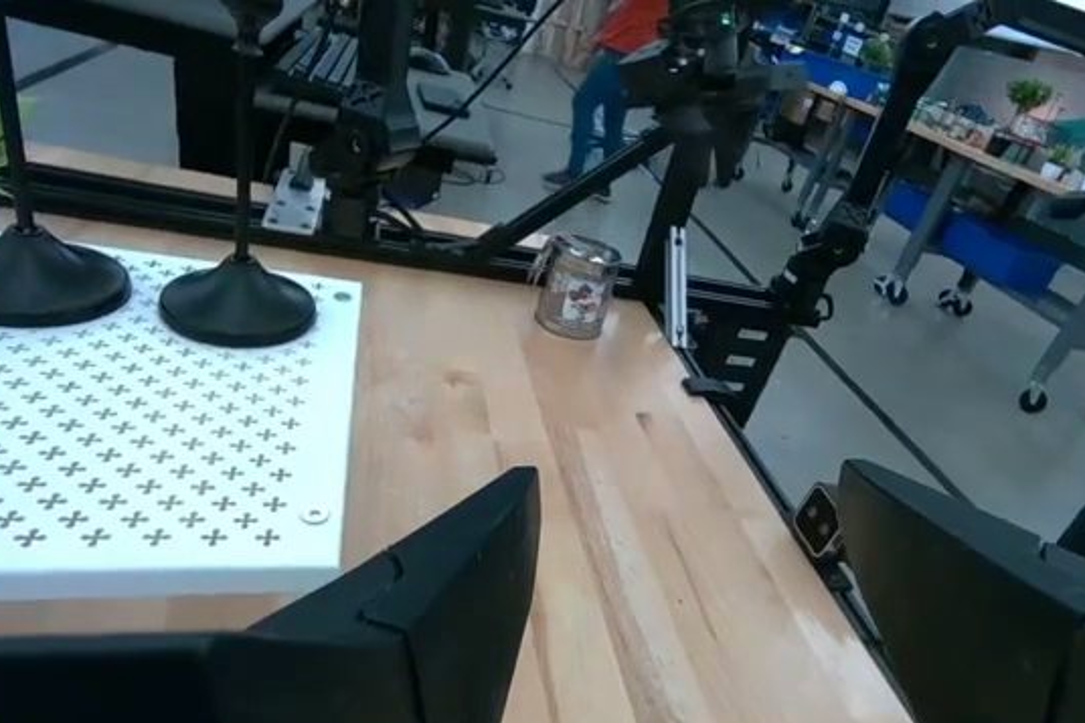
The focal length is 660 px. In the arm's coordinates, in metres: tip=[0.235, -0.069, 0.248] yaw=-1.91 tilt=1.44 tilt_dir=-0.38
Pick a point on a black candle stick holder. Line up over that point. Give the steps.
Black candle stick holder: pixel (45, 282)
Going straight down, the gripper lands: below the picture
Error right in the picture ≈ -0.238 m
Error up in the picture ≈ 0.173 m
Picture right, in the arm's axes = (cos(yaw), sin(yaw)) = (cos(-1.91), sin(-1.91)) = (-0.333, -0.943)
Picture up, in the arm's axes = (-sin(yaw), cos(yaw)) = (0.943, -0.333)
Move = error right × picture right + error up × picture up = -0.238 × (-0.333, -0.943) + 0.173 × (0.943, -0.333) = (0.242, 0.167) m
Goal = tip + move = (0.235, -0.069) + (0.242, 0.167) = (0.477, 0.098) m
Length of the move = √(0.242² + 0.167²) = 0.294 m
Lined up before moving (within 0.02 m)? 0.294 ≥ 0.02, so no
